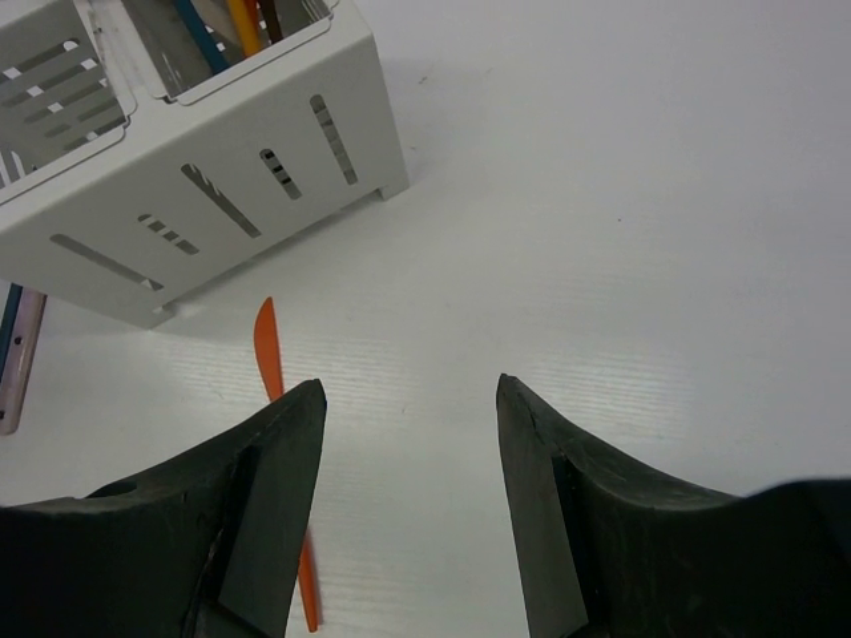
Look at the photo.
<question>Must the jaws be moved left so they line up with the orange utensil located at (267, 346)?
1. No
2. Yes</question>
<answer>2</answer>
<question>fingertips to the orange utensil located at (267, 346), forward component along the tool axis only?
1. 1.6 inches
2. 2.7 inches
3. 1.0 inches
4. 4.4 inches</question>
<answer>4</answer>
